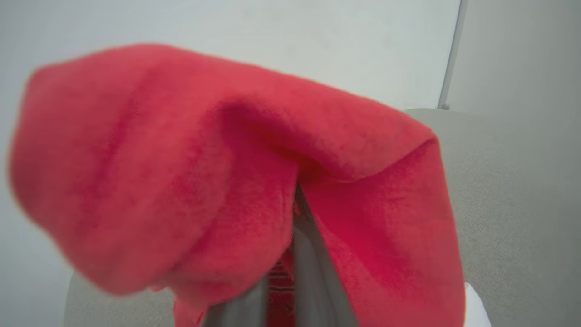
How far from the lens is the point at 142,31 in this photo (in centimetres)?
30.8

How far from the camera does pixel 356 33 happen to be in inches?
19.16

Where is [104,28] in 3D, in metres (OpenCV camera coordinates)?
(-0.257, -0.208, 0.283)

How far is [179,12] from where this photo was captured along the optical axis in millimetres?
320

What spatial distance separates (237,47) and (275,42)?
7.8 centimetres

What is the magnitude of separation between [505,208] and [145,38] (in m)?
0.542

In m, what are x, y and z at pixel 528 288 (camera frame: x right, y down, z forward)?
(0.216, 0.100, 0.182)

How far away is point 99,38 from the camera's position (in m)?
0.284

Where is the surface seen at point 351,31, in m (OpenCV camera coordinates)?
(0.134, -0.330, 0.480)

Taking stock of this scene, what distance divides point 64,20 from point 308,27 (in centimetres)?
38.8

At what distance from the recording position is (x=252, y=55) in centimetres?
40.7

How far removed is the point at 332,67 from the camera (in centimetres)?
49.6

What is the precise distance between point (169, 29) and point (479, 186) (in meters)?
0.506

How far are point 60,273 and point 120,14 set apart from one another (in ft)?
1.524

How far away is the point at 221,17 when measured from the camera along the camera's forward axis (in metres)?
0.354

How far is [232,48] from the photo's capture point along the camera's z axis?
38.4 cm

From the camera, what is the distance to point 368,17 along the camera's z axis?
48.4 centimetres

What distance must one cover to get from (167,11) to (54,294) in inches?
21.87
